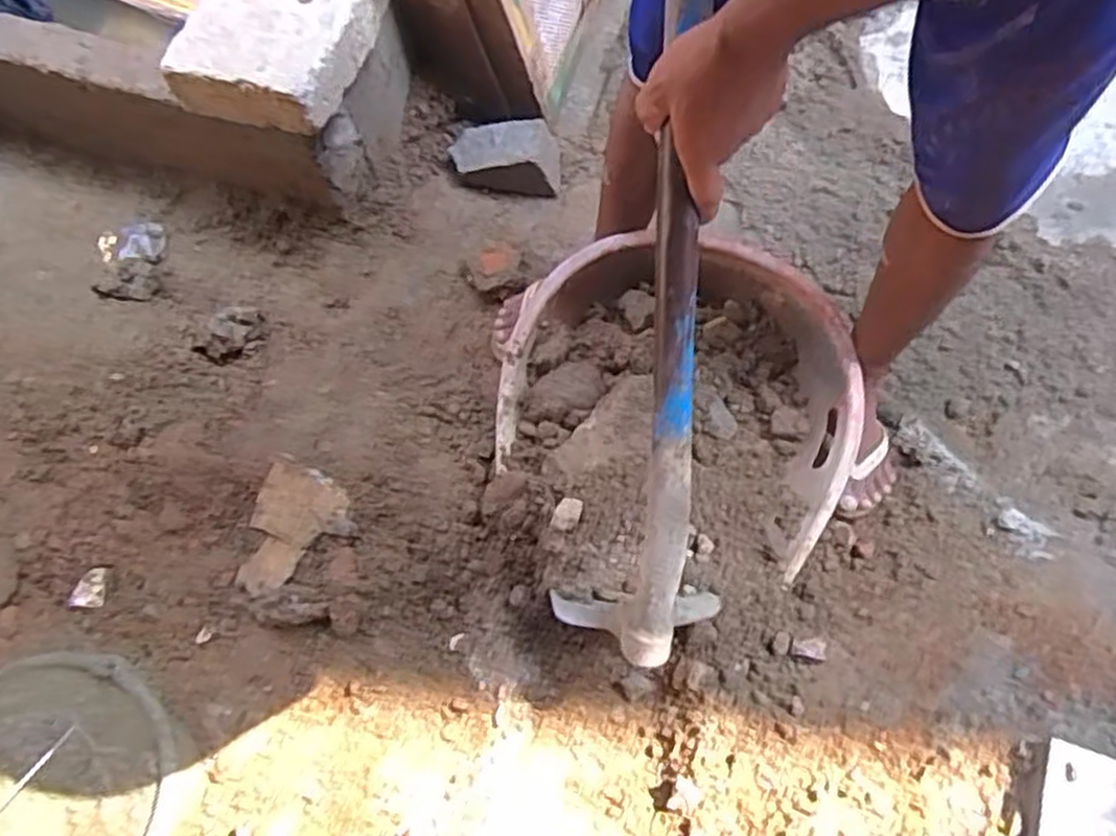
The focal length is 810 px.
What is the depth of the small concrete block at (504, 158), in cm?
125.2
